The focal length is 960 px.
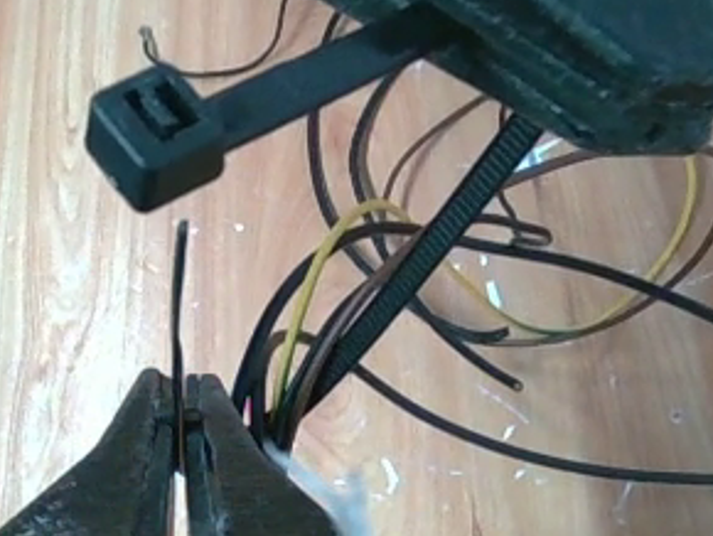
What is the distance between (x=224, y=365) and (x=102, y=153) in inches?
8.59

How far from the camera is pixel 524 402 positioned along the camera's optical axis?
0.856ft

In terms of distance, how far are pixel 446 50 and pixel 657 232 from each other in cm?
20.1

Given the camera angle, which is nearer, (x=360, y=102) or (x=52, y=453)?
(x=52, y=453)

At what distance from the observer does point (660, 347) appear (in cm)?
26.1

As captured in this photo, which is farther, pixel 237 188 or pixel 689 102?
pixel 237 188

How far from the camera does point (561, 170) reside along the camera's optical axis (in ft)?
0.93

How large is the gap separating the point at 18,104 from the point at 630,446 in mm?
229

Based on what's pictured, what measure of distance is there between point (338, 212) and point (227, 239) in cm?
3.5

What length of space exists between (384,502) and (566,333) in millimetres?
66

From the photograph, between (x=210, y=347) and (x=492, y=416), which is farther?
(x=210, y=347)

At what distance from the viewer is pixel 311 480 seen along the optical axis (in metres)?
0.25

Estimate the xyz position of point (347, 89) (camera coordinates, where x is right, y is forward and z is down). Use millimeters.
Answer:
(-1, 76, -14)

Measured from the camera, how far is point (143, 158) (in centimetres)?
6.2

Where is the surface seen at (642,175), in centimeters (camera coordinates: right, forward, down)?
(7.7, 28.0, -2.5)

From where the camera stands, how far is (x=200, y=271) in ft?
0.96

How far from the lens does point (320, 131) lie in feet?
0.99

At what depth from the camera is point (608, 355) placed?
26.2cm

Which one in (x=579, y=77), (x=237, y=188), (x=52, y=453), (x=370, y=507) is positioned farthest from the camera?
(x=237, y=188)

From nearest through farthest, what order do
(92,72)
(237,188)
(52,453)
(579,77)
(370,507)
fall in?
(579,77)
(370,507)
(52,453)
(237,188)
(92,72)

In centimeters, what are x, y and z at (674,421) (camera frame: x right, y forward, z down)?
(7.8, 25.3, 3.8)

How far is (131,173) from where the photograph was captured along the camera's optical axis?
0.206 feet

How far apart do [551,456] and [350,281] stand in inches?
2.85
